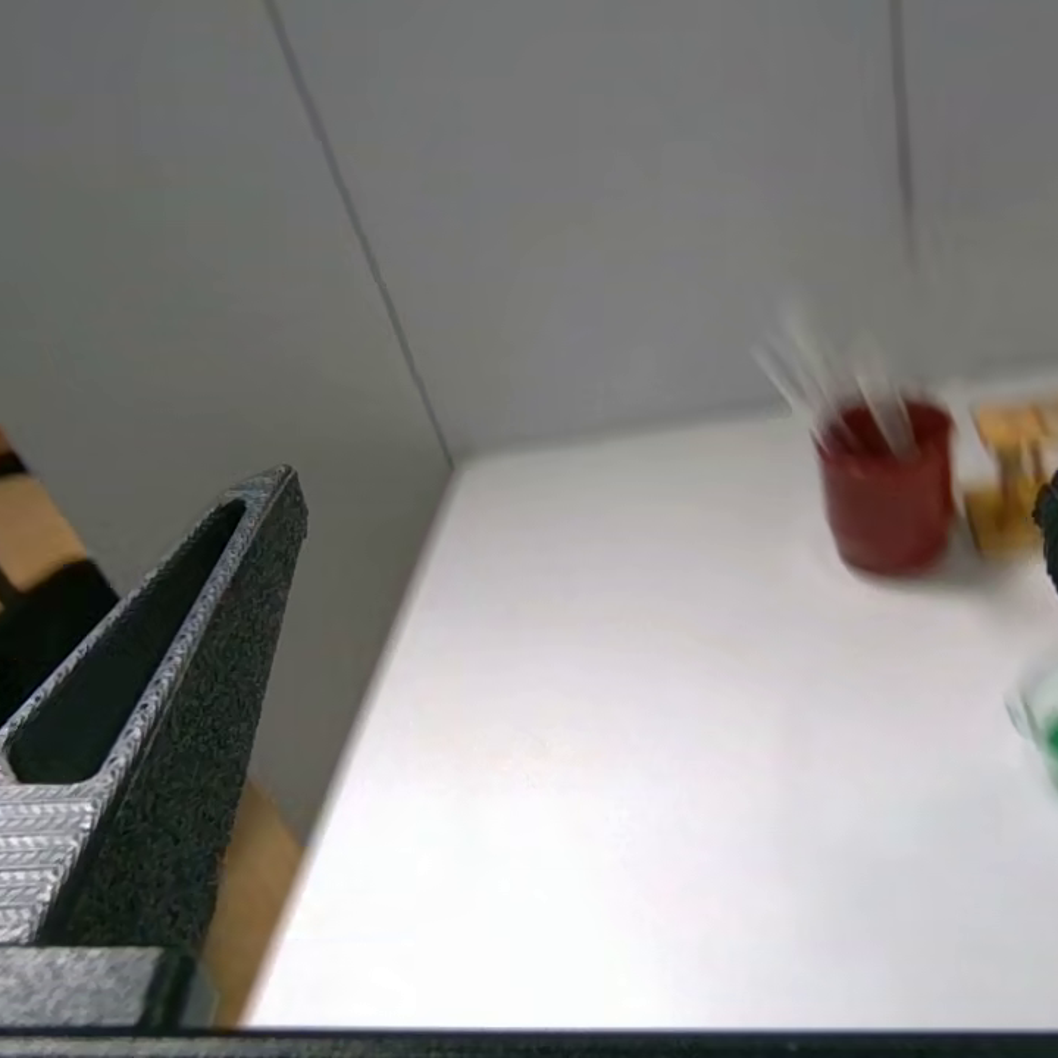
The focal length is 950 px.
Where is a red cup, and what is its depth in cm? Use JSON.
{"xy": [888, 494], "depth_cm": 54.5}
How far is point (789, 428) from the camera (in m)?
0.740
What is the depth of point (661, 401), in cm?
80.0
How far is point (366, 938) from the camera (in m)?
0.476
